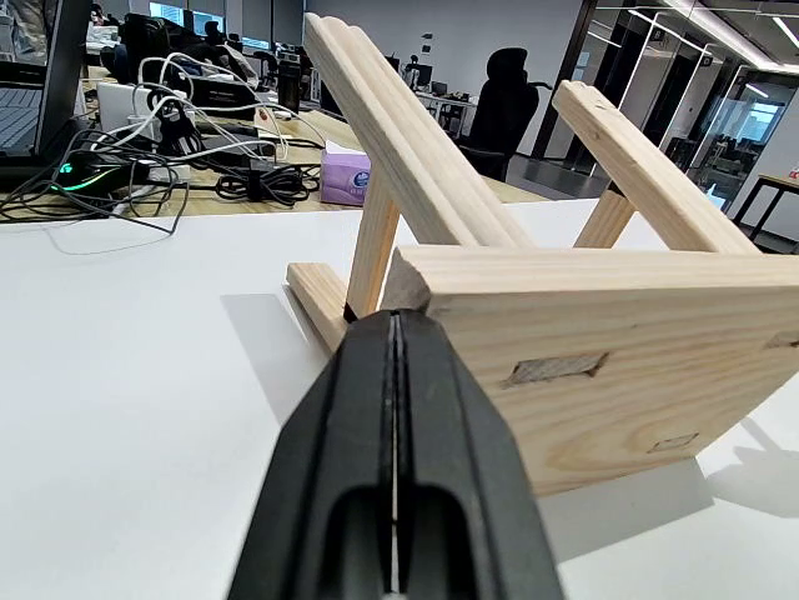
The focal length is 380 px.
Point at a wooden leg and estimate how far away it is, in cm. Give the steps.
Location: (614, 211)
Opposite edges: (590, 216), (620, 233)
Span in the image = √((620 - 590)² + (233 - 216)²) = 34 px
True span ≈ 2.1 cm
Distance from the camera = focal length × true span / span in the image = 380 × 2.1 / 34 = 23.5 cm
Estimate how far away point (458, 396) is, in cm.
6.6
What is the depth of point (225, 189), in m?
0.535
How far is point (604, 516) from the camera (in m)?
0.199
